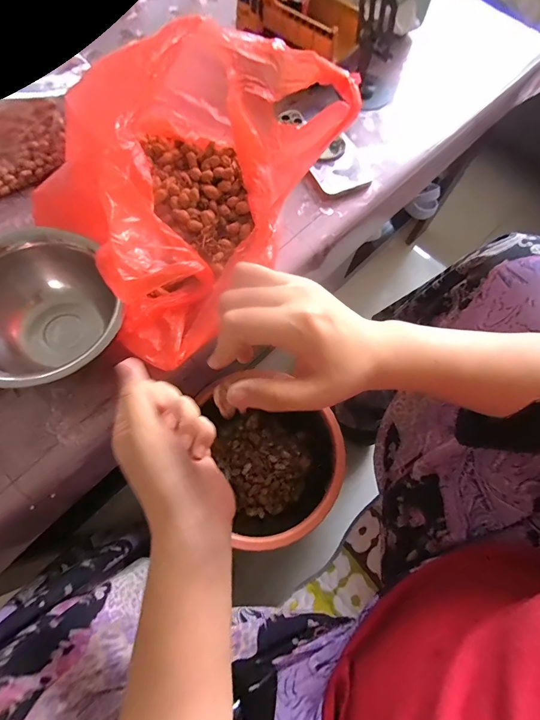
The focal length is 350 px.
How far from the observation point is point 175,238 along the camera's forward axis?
332 millimetres

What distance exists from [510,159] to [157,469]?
1.403 metres

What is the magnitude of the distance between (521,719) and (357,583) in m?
0.320

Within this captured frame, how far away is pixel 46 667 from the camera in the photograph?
0.253m

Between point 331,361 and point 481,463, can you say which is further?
point 481,463

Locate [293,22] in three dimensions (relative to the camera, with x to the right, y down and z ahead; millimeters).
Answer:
(33, -474, 494)

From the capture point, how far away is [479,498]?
345 mm

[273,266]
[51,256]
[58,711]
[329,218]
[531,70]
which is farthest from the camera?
[531,70]

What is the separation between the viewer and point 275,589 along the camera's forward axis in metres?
0.684

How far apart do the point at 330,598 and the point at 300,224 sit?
49.9cm

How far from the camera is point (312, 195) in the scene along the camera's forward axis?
472mm

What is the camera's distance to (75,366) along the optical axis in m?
0.312

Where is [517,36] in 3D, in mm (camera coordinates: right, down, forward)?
(457, -597, 649)

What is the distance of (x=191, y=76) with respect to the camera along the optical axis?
0.414m

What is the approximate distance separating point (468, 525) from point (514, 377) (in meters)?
0.179

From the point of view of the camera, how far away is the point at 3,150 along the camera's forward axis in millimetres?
448

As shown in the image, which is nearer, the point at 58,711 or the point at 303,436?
the point at 58,711

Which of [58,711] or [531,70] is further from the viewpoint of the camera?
[531,70]

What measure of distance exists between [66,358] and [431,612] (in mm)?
443

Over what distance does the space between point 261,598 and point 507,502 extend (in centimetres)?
52.1

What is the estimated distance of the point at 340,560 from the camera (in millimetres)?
503

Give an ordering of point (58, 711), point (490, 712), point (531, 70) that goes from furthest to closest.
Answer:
point (531, 70) > point (58, 711) > point (490, 712)

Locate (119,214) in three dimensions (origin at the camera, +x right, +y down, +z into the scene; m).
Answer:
(-0.126, -0.121, 0.293)
